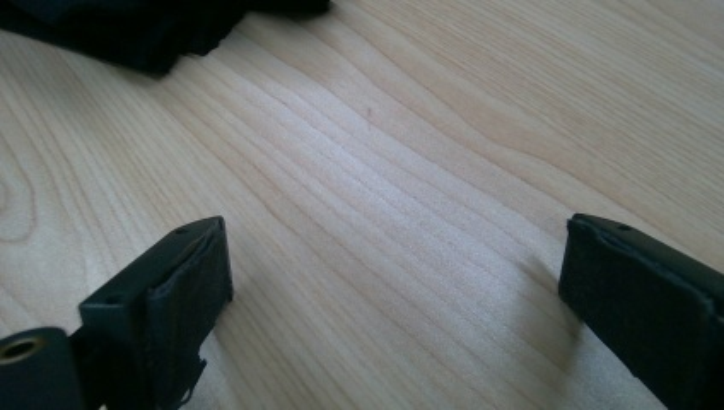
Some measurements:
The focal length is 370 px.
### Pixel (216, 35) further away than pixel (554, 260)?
Yes

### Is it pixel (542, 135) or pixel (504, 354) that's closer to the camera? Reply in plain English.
Pixel (504, 354) is nearer the lens.

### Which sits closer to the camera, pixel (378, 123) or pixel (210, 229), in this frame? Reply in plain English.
Pixel (210, 229) is closest.

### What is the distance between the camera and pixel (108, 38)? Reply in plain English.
I'd say 13.9 centimeters.

